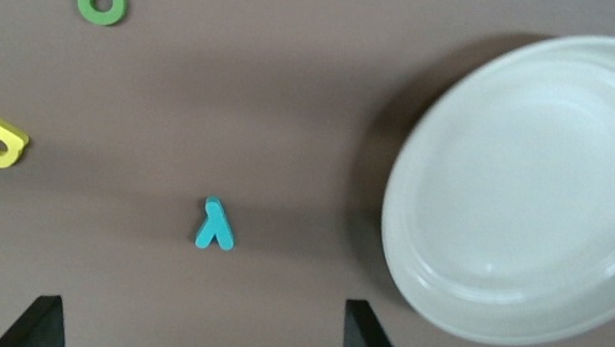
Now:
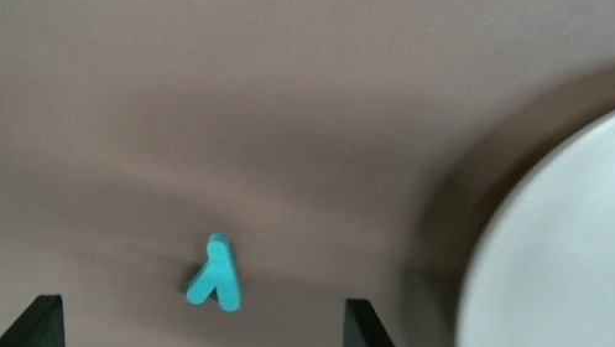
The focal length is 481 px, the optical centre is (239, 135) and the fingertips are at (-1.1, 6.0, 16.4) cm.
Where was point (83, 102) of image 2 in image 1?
[103, 118]
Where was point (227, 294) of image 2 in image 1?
[224, 238]
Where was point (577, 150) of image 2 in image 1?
[466, 87]
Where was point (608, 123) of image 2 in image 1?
[490, 67]
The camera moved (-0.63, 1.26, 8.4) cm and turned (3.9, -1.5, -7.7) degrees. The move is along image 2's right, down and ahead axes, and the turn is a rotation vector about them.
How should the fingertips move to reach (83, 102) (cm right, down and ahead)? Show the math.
Match in image 1: (103, 118)
Lens distortion: small
With the camera's turn undone = (103, 118) rotated by (-3.9, 1.5, 7.7) degrees = (118, 134)
Shift in x = 118 - 83 = 35 px
Pixels from centre = 118 - 239 = -121 px
Depth = (focal length × move right - pixels from centre × move ahead) / shift = (481 × (-0.63) - (-121) × 8.4) / 35 = (-303.03 - (-1016.4)) / 35 = 713.37 / 35 = 20.4 cm
Right of the camera = (x - centre x) × depth / focal length = (83 - 239) × 20.4 / 481 = -6.6 cm
Down from the camera = (y - centre y) × depth / focal length = (102 - 135) × 20.4 / 481 = -1.4 cm
From the fingertips = (right, down, depth) - fingertips = (-6.6, -1.4, 20.4) - (-1.1, 6.0, 16.4) = (-5.5, -7.4, 4.0) cm
Would closing now pinch that exact spot? no
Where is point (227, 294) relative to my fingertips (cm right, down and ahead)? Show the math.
Match in image 1: (224, 238)
Lens distortion: small
With the camera's turn undone = (224, 238) rotated by (-3.9, 1.5, 7.7) degrees = (220, 270)
Shift in y = 270 - 294 = -24 px
Pixels from centre = 270 - 135 = 135 px
Depth = (focal length × move down - pixels from centre × move ahead) / shift = (481 × 1.26 - 135 × 8.4) / (-24) = (606.06 - 1134) / (-24) = -527.94 / (-24) = 22.0 cm
Right of the camera = (x - centre x) × depth / focal length = (227 - 239) × 22.0 / 481 = -0.5 cm
Down from the camera = (y - centre y) × depth / focal length = (294 - 135) × 22.0 / 481 = 7.3 cm
From the fingertips = (right, down, depth) - fingertips = (-0.5, 7.3, 22.0) - (-1.1, 6.0, 16.4) = (0.6, 1.3, 5.6) cm
Would closing now pinch that exact spot? no
